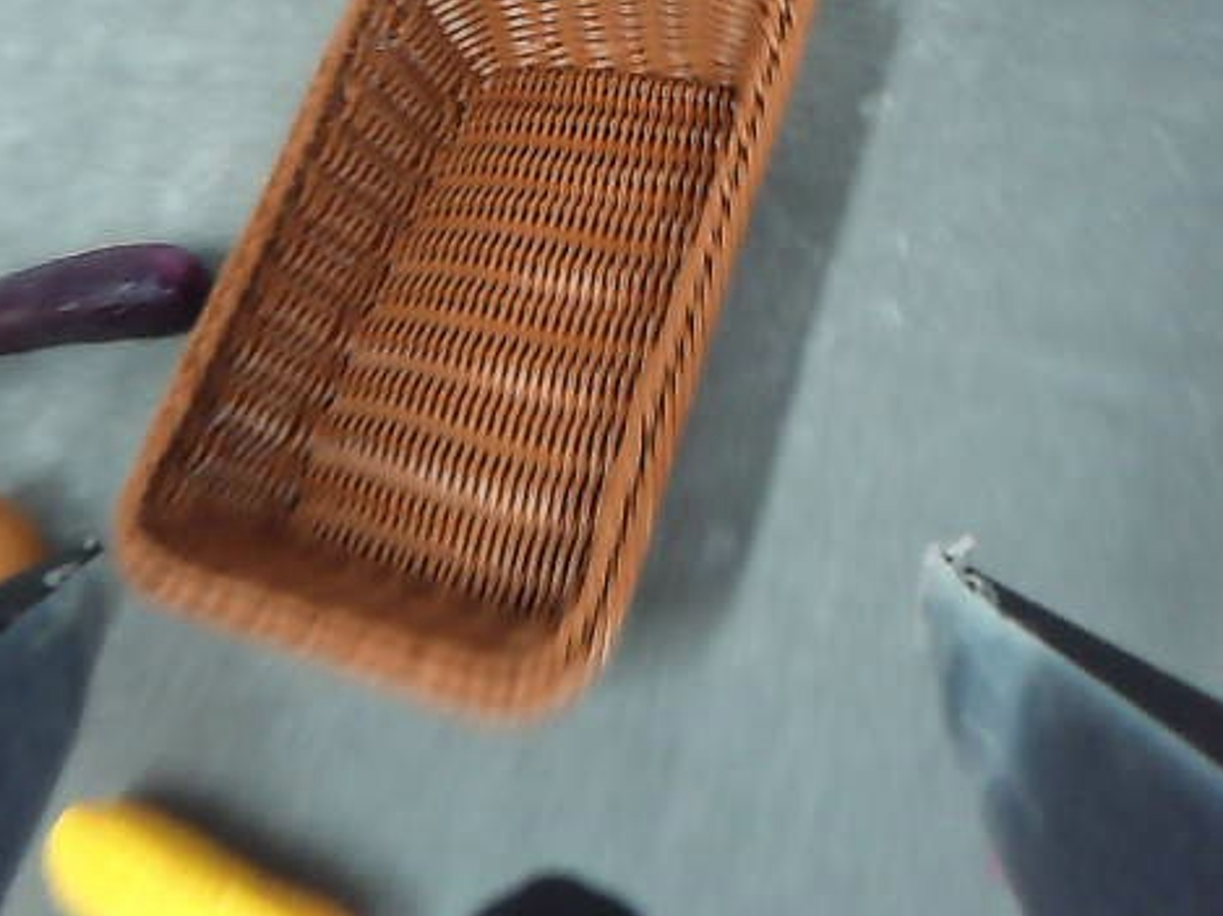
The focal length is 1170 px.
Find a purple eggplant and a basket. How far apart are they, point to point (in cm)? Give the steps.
Purple eggplant: at (131, 288), depth ≈ 49.8 cm
Basket: at (402, 468), depth ≈ 44.1 cm
Offset in the image plane ≈ 14.0 cm
Depth offset = 49.8 - 44.1 = 5.7 cm
Total distance = √(offset in the image plane² + depth offset²) = √(14.0² + 5.7²) = 15.1 cm
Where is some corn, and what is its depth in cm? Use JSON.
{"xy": [176, 906], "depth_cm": 37.5}
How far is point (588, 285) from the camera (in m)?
0.448
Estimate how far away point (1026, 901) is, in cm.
11.1
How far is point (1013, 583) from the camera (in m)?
0.366
